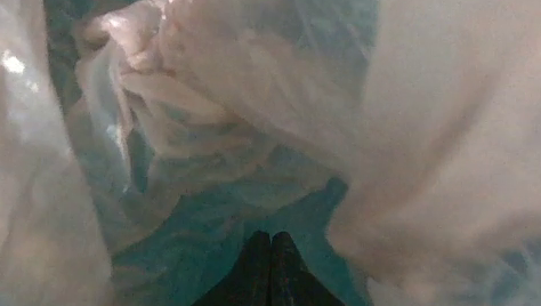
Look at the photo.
pixel (513,70) distance to camera: 17 centimeters
sensor-to-pixel (110,174) distance: 15 centimeters
pixel (248,174) depth (from camera): 16 centimeters
viewer distance to pixel (207,89): 16 centimeters
camera depth of pixel (195,88): 16 centimeters
